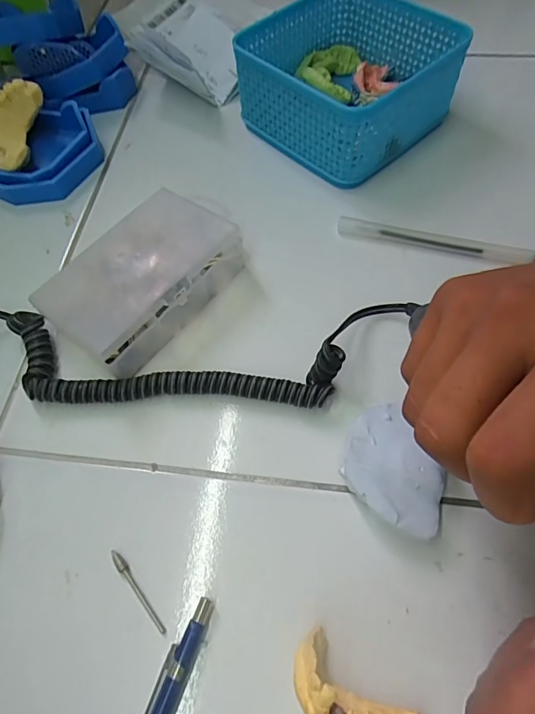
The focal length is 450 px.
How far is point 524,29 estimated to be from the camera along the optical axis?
2.784ft

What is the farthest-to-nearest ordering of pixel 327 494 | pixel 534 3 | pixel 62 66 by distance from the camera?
1. pixel 534 3
2. pixel 62 66
3. pixel 327 494

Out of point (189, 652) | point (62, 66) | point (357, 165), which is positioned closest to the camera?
point (189, 652)

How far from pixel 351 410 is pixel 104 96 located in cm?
34.0

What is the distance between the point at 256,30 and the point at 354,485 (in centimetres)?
33.2

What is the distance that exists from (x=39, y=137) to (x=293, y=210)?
213mm

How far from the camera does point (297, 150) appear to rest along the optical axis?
34.3 centimetres

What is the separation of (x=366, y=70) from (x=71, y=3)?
0.25 metres

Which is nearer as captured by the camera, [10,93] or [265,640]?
[265,640]

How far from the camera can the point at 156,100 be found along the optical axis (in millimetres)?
395

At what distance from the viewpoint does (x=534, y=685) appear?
0.12m

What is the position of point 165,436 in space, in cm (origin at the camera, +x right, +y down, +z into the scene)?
(-5.8, 4.5, 25.6)

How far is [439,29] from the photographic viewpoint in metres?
0.33

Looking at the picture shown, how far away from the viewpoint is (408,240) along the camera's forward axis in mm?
306

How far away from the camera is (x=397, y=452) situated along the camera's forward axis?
0.22 meters

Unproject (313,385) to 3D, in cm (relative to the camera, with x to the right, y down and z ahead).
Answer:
(2.5, 1.6, 25.2)

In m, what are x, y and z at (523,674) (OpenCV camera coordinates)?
(0.067, 0.083, 0.118)

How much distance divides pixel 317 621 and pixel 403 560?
0.165 feet

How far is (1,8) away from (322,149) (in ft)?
1.01

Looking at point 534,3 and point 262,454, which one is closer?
point 262,454

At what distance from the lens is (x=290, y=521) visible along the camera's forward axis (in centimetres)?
23.1

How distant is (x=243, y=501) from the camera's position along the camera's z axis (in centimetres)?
23.7

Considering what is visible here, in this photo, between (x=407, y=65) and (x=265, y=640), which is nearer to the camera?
(x=265, y=640)
